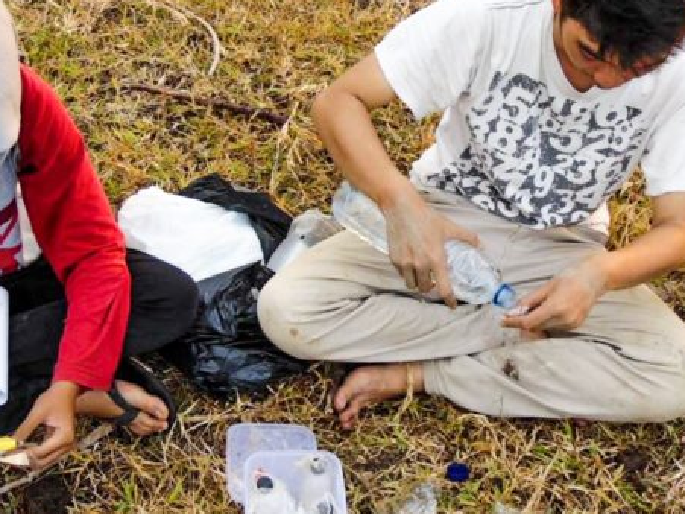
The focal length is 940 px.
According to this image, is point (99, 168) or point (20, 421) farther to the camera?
point (99, 168)

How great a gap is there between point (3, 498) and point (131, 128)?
54.4 inches

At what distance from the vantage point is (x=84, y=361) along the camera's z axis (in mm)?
2180

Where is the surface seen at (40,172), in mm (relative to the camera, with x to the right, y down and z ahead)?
(-689, -194, 2147)

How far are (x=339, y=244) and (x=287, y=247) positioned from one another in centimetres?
25

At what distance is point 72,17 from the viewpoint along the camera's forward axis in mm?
3560

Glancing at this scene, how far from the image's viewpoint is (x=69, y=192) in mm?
2198

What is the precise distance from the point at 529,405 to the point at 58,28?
225cm

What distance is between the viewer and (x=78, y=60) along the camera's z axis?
3.43 m

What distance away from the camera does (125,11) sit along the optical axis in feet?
12.0

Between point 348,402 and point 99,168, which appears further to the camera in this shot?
point 99,168

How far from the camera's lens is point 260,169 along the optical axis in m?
3.13

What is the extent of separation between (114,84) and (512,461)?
192 cm

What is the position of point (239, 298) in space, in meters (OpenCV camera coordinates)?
(-0.28, 0.11, 2.60)

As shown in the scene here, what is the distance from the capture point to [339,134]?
2.31 m

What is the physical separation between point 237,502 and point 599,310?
3.49 ft

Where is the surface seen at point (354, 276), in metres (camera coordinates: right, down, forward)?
(0.03, 0.05, 2.52)

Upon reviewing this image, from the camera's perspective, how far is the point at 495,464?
2.45 m

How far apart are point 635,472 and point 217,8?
2342 millimetres

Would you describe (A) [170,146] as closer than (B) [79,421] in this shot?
No

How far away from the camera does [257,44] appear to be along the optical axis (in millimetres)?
3566
